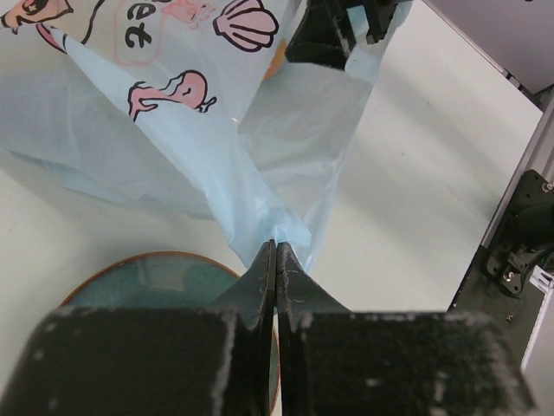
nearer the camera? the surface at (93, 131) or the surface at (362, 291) I'd say the surface at (93, 131).
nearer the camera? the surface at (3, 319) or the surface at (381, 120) I'd say the surface at (3, 319).
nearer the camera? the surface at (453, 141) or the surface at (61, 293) I'd say the surface at (61, 293).
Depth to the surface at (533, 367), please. 44.3 centimeters from the camera.
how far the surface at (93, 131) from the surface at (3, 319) approx 19.1 centimeters
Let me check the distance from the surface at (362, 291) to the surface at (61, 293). Roughly 31.6 centimeters.
